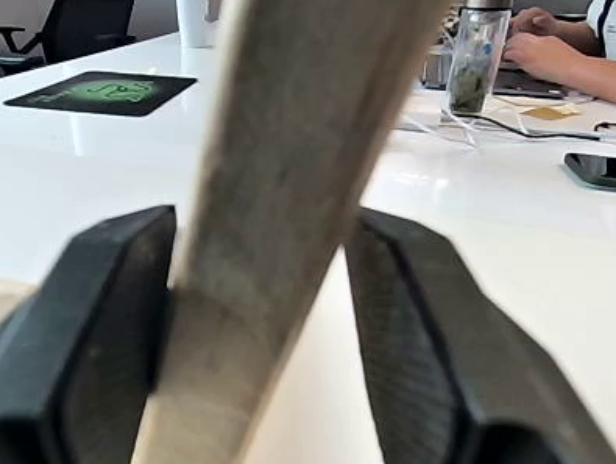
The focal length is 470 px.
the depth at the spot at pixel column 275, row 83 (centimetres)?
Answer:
Estimated at 6 centimetres.
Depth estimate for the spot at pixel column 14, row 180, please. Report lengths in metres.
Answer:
0.44 metres.
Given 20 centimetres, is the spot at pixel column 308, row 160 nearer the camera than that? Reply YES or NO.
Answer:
YES
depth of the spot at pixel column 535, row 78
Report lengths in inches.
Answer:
It's roughly 37 inches from the lens.
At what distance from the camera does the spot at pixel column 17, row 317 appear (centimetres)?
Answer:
The depth is 6 centimetres.
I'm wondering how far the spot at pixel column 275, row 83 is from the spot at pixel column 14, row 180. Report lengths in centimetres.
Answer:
Close to 48 centimetres.
